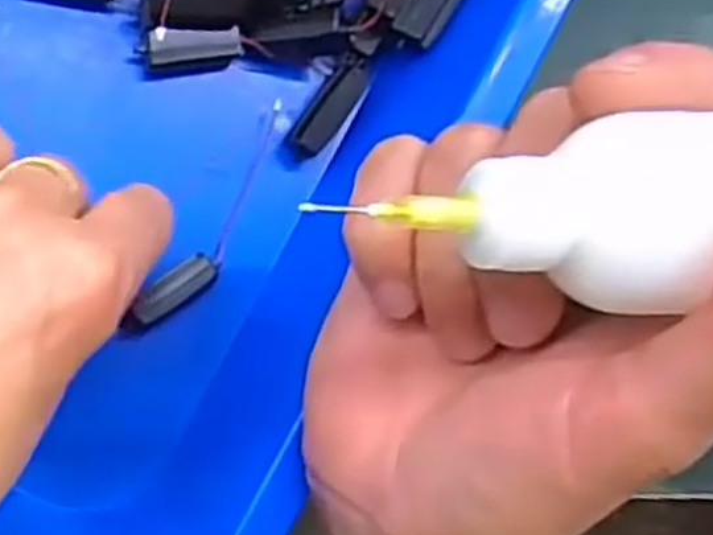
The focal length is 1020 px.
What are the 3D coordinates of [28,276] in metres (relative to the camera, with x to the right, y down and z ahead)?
(-0.064, 0.001, 0.193)

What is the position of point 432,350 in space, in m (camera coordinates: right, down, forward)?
(0.016, 0.020, 0.251)

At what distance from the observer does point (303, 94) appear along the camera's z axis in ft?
1.04

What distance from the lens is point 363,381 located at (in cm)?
25.3

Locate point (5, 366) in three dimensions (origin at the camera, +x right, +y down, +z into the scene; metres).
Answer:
(-0.068, 0.019, 0.191)

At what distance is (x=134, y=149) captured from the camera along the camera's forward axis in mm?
298

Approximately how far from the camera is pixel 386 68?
0.32 meters

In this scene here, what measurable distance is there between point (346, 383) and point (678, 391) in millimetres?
79

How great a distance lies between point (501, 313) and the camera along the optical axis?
0.756ft

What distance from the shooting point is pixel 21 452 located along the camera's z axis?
20.1cm

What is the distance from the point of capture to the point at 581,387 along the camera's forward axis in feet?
0.70

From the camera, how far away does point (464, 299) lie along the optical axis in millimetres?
234

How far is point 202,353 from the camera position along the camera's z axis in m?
0.30
